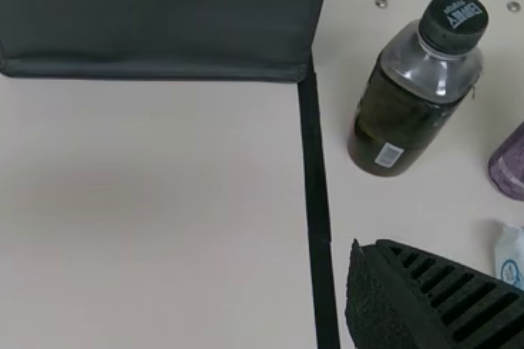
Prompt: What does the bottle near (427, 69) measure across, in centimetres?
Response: 6.7 cm

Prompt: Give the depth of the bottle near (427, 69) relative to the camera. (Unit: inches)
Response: 15.5 in

